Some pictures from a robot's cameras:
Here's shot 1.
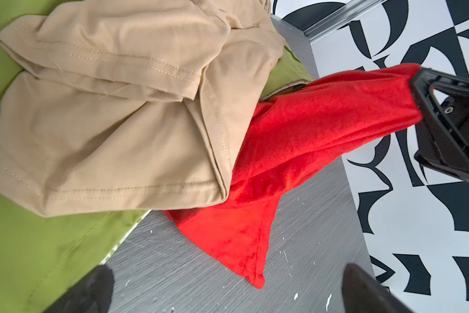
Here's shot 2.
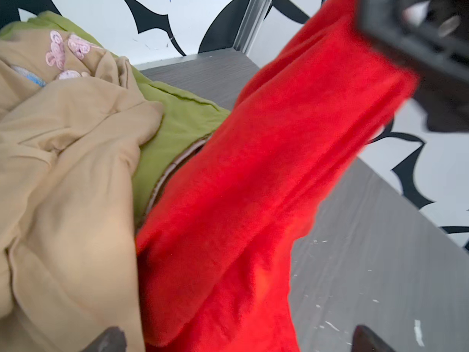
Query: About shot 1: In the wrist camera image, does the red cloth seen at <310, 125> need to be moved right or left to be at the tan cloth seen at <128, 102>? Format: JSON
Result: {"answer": "left"}
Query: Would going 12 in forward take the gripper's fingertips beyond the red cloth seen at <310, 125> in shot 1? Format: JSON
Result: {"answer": true}
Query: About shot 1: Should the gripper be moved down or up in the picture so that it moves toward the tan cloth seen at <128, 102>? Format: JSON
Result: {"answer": "up"}
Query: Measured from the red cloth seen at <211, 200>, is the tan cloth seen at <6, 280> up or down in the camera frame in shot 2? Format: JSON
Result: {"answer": "down"}
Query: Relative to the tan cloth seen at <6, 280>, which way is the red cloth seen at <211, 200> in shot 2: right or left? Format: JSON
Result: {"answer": "right"}
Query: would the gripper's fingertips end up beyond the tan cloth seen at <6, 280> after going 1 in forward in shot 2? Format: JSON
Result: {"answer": false}
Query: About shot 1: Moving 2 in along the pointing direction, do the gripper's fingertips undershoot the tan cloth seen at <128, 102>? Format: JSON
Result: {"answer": true}
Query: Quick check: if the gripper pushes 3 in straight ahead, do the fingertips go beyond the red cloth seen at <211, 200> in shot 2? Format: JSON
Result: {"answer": true}
